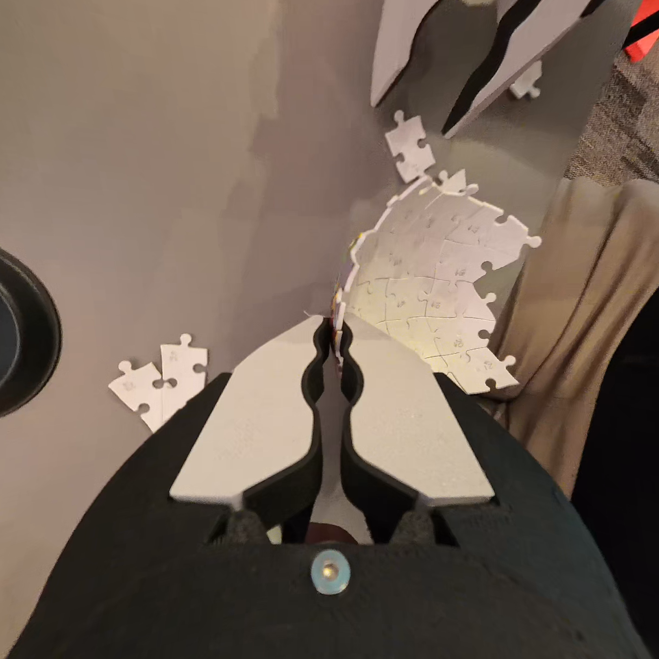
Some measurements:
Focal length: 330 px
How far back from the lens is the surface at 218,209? ~17.9 cm.
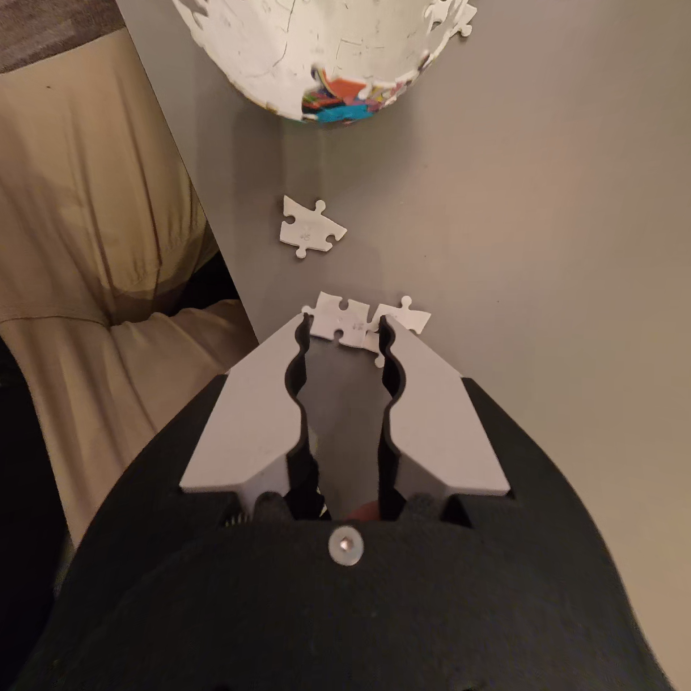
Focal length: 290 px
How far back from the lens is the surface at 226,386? ~8.9 cm.
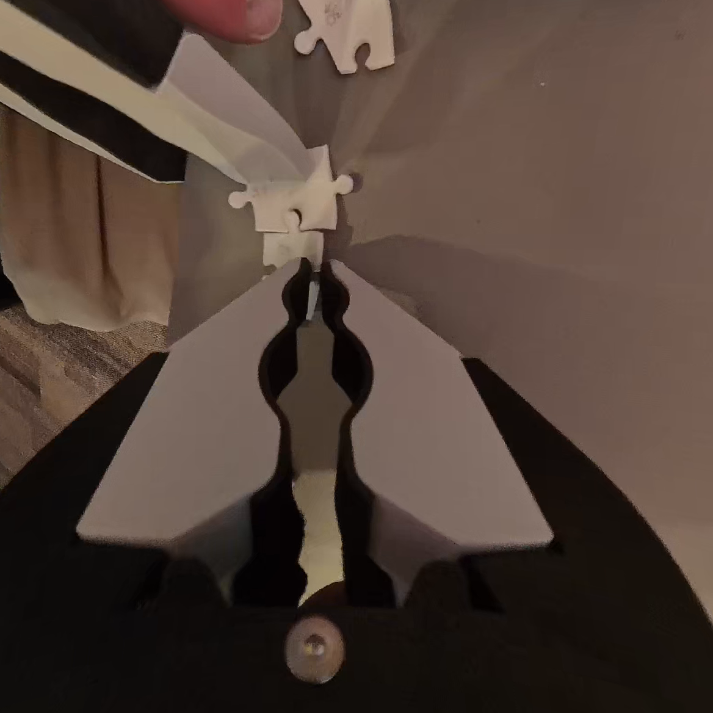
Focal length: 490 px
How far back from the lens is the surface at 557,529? ~7.1 cm.
